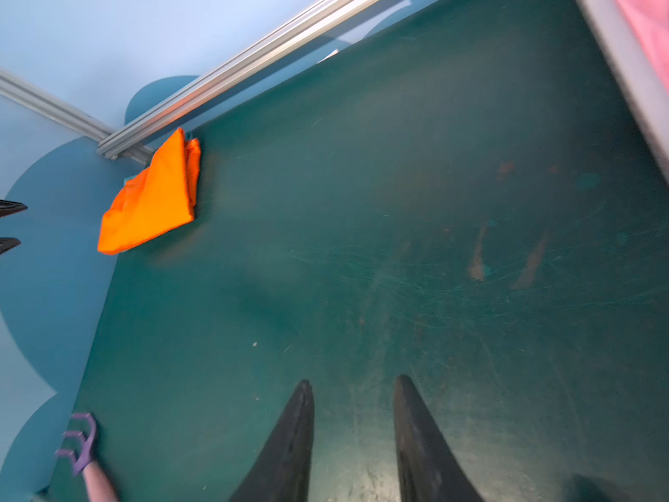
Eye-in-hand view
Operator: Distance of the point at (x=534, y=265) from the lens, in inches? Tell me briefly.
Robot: Roughly 9.9 inches.
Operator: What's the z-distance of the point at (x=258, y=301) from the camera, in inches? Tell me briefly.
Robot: Estimated at 16.6 inches.
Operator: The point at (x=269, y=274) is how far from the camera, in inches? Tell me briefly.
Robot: The point at (x=269, y=274) sits about 16.8 inches away.
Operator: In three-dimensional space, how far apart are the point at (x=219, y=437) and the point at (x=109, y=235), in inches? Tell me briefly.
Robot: Around 18.6 inches.
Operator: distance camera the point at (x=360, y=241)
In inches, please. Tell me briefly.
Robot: 14.0 inches, roughly.
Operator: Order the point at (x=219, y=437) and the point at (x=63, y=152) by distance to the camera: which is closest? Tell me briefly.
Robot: The point at (x=219, y=437) is the nearer one.
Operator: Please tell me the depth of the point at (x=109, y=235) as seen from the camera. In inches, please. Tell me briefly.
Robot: Around 24.4 inches.
